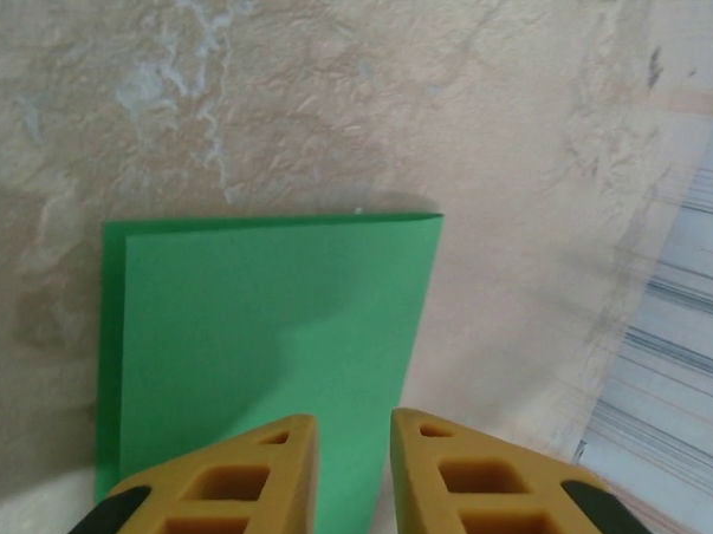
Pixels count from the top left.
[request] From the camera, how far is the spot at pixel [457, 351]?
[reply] Approximately 0.196 m
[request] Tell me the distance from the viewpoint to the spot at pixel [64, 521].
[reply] Approximately 0.086 m
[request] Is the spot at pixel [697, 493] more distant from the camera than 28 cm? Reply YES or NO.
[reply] YES
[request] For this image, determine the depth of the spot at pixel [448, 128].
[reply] Approximately 0.132 m
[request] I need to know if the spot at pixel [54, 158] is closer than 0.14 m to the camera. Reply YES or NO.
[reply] YES
